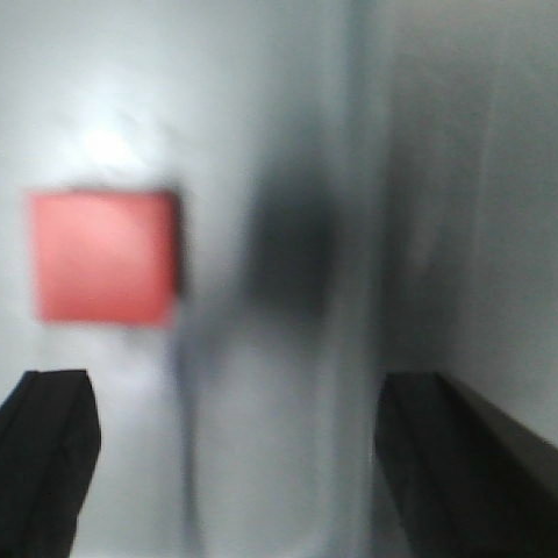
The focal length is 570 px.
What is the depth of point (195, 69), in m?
0.182
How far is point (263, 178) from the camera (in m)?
0.187
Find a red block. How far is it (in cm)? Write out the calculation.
Position in the image: (105, 244)
Opposite edges: (34, 258), (176, 258)
Size in pixels = 176 - 34 = 142 px
Actual size ≈ 3.8 cm
Depth = focal length × actual size / size in pixels = 570 × 3.8 / 142 = 15.3 cm
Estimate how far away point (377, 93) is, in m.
0.177
